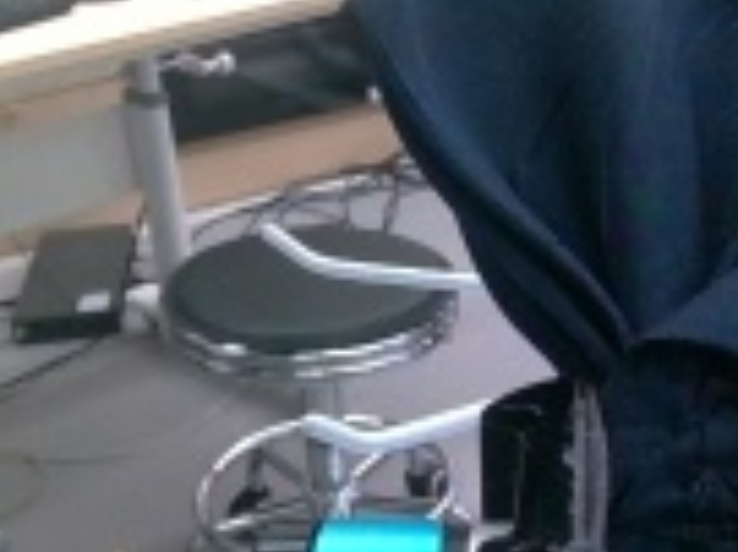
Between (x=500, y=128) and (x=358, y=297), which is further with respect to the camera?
(x=358, y=297)

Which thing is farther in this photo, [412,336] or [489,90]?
[412,336]

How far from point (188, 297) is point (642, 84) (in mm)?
1232

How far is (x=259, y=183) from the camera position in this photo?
281.6 centimetres

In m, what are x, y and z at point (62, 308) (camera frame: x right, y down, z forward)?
(-0.535, 0.067, 2.248)

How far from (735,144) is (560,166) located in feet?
0.05

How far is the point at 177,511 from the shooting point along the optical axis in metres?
1.69

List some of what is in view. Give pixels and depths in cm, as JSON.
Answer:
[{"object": "dark cloth", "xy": [647, 122], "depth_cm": 9.1}]

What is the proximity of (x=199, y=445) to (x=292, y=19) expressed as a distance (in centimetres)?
65.2

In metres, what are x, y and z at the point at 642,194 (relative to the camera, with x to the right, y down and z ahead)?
(0.021, -0.006, 0.091)

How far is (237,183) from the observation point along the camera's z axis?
2787mm

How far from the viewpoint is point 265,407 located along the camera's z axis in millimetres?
1933

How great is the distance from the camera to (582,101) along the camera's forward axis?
0.305 feet

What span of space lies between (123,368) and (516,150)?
205.0 cm

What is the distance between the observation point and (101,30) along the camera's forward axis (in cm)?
146.6

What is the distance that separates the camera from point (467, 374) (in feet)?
6.36

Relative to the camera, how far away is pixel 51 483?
1787mm

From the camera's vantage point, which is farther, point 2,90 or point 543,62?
point 2,90
